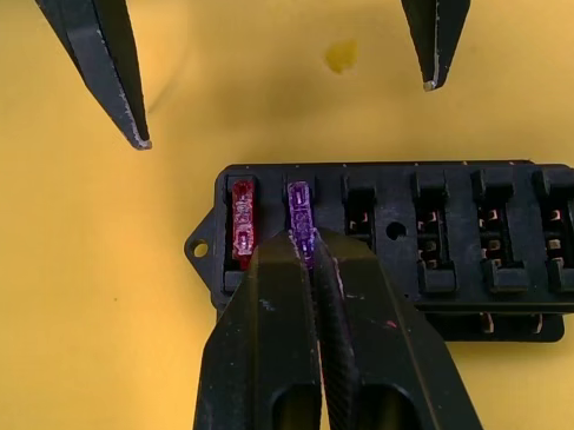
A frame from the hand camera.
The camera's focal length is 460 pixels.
How much more distant from the viewpoint is pixel x=159, y=225 than pixel x=129, y=85?
It's 3.3 cm farther away.

Checking: how far is pixel x=337, y=27 from my camera right now?
The depth is 15.6 cm.

Which sits further from the lens, pixel x=462, y=20 or pixel x=341, y=55?
Looks like pixel x=341, y=55.

In this picture, how far from the camera is pixel x=490, y=311?
Approximately 11.1 cm.

camera to pixel x=238, y=139 distance pls
Pixel x=238, y=139 sits about 14.5 cm away.

